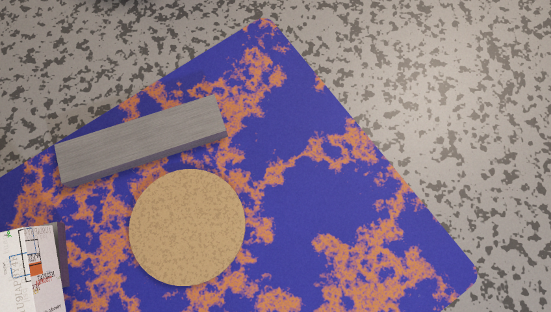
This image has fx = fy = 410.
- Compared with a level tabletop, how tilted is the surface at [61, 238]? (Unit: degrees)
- around 89°
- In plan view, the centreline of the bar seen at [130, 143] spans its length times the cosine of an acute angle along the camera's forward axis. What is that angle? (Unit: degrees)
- around 75°
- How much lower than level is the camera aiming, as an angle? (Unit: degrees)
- around 73°
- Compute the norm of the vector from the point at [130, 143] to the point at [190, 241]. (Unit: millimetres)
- around 88 millimeters
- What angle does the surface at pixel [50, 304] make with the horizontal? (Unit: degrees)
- around 90°
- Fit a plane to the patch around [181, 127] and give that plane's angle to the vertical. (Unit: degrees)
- around 90°
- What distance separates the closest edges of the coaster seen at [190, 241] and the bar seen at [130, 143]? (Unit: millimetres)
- around 15 millimeters
